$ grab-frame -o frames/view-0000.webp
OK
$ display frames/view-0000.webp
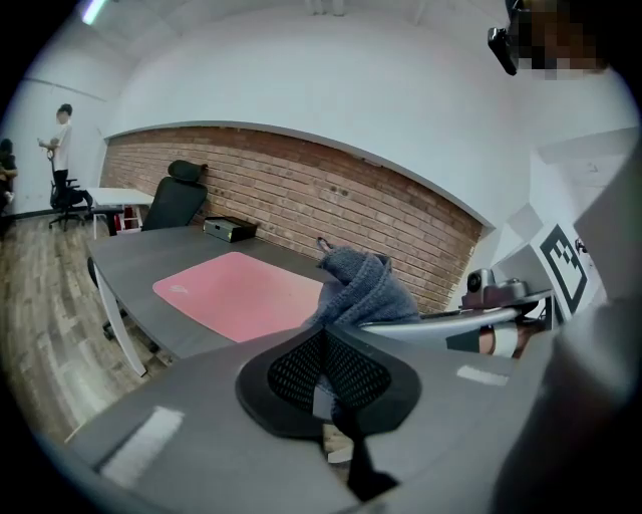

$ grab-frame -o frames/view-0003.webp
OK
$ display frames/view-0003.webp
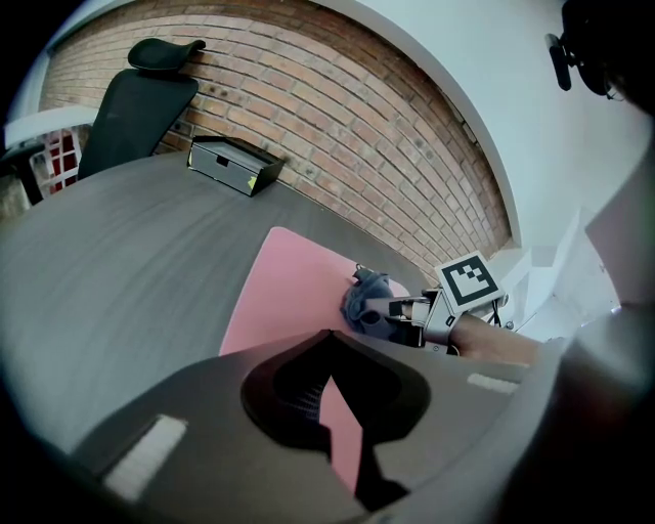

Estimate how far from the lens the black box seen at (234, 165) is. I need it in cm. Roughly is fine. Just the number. 29
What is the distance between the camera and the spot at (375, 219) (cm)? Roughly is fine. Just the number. 68
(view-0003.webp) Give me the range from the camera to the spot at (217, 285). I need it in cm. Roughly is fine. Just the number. 15
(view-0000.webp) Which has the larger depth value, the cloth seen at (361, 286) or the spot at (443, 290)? spot at (443, 290)
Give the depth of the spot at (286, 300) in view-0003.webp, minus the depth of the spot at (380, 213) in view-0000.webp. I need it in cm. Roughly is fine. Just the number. -68
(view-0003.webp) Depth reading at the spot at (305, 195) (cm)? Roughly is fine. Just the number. 59
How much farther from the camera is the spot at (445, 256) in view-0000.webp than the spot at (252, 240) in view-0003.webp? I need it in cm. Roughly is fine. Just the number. 65
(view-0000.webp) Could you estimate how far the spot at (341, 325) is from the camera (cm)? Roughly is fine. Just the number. 10
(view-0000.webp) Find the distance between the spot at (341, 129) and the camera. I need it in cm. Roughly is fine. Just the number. 66
